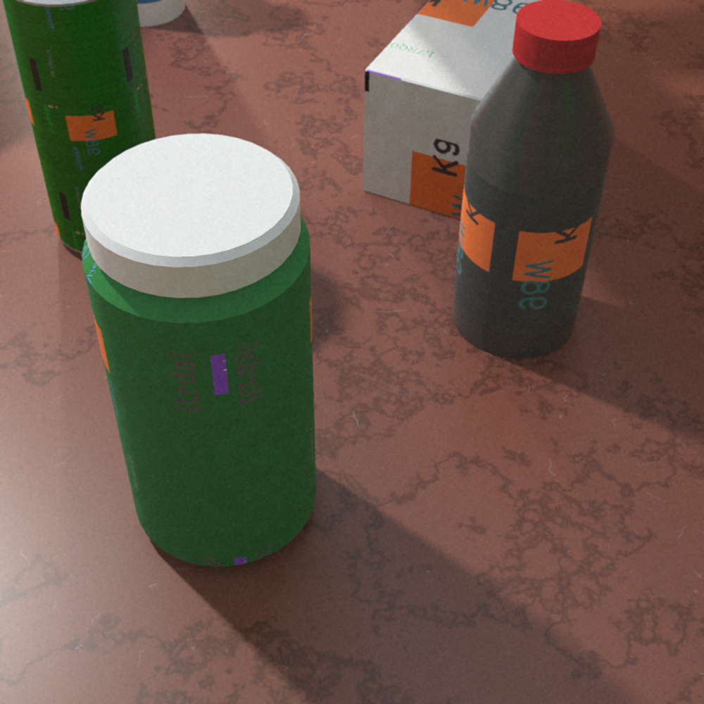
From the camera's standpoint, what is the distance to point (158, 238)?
297 mm

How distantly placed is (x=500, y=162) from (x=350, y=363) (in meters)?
0.11

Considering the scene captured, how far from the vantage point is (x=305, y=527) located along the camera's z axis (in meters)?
0.41

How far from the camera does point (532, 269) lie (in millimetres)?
433

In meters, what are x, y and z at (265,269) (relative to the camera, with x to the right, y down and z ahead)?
(-0.024, -0.023, 0.304)

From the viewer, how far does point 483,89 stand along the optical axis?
0.49 m

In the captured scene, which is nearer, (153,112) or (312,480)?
(312,480)

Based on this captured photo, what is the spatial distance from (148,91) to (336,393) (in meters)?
0.16

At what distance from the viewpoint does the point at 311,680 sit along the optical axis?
361mm

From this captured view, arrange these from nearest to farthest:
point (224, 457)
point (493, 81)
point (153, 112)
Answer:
point (224, 457)
point (493, 81)
point (153, 112)

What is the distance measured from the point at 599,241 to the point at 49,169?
25.9cm

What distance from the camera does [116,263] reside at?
29.8cm

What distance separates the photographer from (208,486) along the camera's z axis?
0.35 meters

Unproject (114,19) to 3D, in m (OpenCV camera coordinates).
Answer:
(-0.095, -0.133, 0.435)

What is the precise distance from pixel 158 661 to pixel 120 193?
0.16m

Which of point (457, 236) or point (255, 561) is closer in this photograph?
point (255, 561)

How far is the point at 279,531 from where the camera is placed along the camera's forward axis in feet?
1.26
